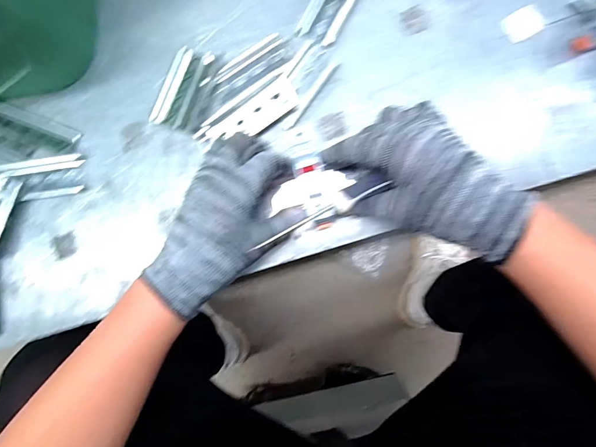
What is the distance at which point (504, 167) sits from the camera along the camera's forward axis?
307 millimetres

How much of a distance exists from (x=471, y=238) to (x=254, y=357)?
1.946 ft

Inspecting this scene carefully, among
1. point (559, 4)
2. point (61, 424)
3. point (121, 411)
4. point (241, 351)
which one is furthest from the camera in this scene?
point (241, 351)

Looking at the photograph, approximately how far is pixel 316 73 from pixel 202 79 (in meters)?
0.11

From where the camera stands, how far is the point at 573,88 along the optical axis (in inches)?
12.25

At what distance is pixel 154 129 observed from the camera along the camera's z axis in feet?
1.08

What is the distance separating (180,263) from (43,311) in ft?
0.61

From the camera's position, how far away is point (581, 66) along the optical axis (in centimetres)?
30.9

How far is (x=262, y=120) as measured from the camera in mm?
315

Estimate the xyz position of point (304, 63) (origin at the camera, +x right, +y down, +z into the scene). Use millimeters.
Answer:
(5, -148, 320)

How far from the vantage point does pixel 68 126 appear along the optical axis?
1.096ft

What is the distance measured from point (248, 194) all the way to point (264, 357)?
0.57 metres

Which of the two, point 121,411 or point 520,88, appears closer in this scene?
point 121,411

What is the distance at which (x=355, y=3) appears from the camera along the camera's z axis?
32.1 cm

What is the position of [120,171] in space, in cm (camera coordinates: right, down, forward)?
(-17.5, -5.1, 32.8)

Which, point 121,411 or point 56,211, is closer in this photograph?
point 121,411

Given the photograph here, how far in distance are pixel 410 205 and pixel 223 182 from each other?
141 mm

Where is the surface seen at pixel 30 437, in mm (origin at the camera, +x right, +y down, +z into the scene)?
(-187, 150, 229)

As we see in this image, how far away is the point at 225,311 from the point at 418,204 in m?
0.57

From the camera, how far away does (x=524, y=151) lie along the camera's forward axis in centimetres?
30.8

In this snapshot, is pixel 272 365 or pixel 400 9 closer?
pixel 400 9

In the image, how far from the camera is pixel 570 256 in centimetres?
24.1

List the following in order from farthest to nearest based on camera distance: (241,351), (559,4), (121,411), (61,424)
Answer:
(241,351) > (559,4) > (121,411) > (61,424)
